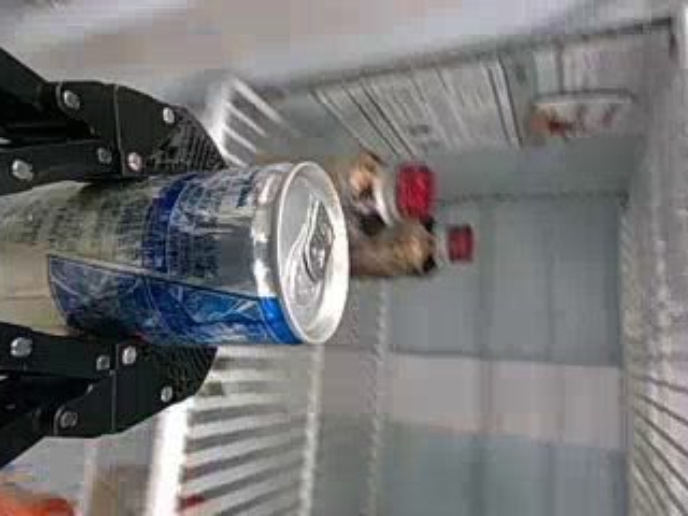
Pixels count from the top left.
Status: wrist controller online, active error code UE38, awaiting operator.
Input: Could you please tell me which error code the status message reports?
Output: The status message reports error code UE38.
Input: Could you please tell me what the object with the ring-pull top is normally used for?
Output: It is normally used for holding a drink.
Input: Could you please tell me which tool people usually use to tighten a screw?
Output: A screwdriver
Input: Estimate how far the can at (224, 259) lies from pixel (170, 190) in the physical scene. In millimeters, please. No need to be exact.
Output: 29
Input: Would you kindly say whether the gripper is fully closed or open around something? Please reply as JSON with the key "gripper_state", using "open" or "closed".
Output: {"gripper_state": "open"}
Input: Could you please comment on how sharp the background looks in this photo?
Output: The background looks rather blurry, with little fine detail.
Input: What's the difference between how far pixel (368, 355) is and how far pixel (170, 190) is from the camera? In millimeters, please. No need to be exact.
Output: 455
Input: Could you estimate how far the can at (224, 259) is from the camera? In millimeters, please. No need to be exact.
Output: 120
